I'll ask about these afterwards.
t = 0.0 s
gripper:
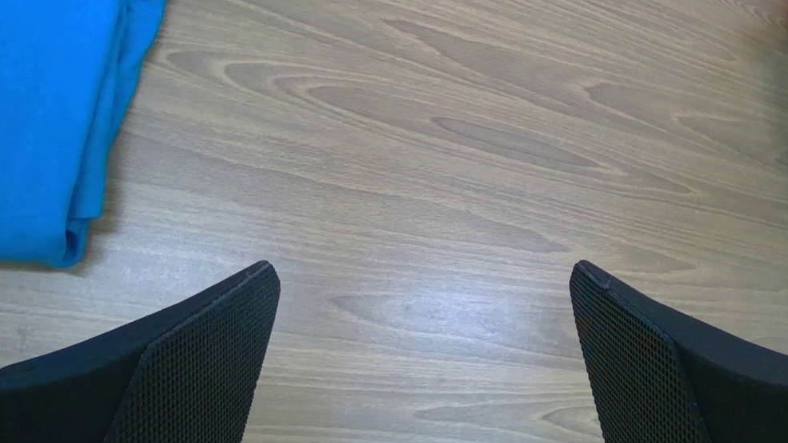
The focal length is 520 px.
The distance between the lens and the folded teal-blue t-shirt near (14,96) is 27.1 centimeters.
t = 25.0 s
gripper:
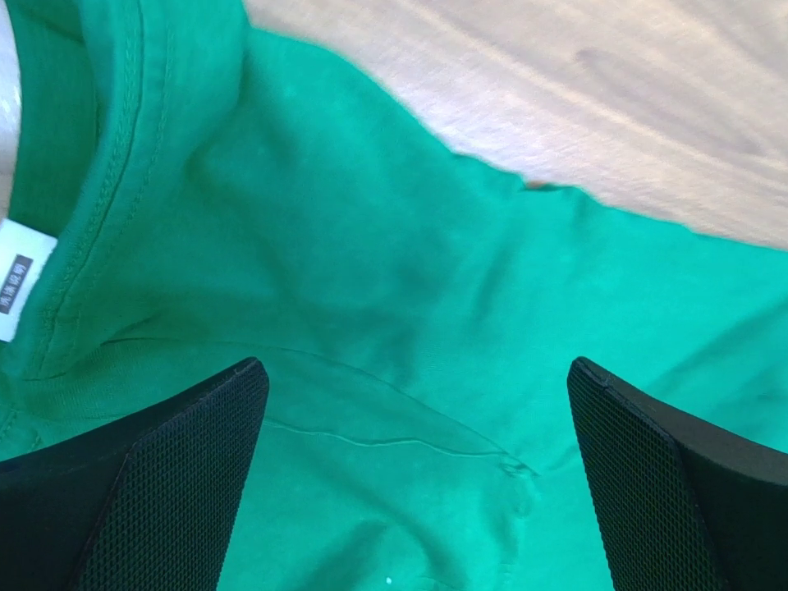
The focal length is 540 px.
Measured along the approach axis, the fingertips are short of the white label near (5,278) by 1.6 centimeters.
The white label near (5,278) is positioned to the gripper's left.
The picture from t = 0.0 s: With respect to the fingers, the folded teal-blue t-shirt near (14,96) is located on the left.
